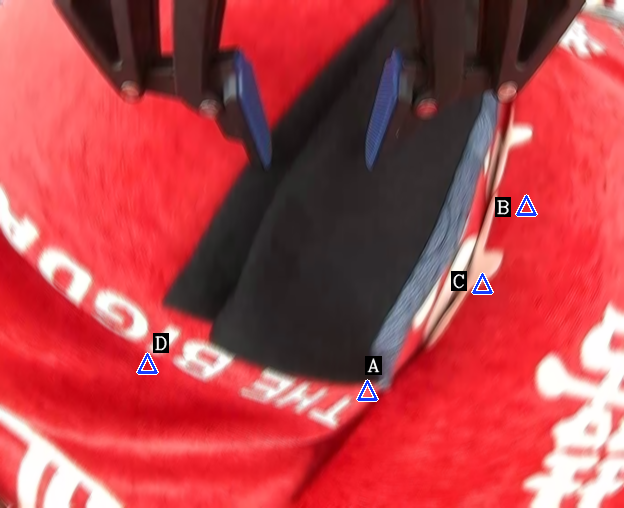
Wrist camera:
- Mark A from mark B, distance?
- 25.8 cm
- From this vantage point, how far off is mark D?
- 15.4 cm
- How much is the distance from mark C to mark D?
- 29.8 cm
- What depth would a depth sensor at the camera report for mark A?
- 24.5 cm
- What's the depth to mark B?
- 23.4 cm
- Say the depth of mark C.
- 24.3 cm
